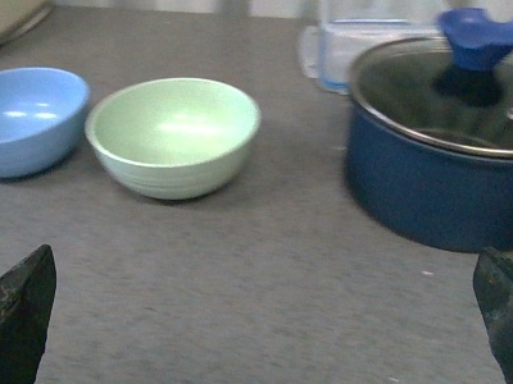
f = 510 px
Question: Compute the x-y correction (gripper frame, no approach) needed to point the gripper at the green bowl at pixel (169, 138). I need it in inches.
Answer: 1.8 in left, then 6.0 in down.

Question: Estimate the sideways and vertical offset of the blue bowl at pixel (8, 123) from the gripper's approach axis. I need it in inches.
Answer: 8.0 in left, then 6.1 in down.

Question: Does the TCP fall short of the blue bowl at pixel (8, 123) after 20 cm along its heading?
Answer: Yes.

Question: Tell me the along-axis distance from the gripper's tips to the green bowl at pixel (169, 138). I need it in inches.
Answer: 12.6 in.

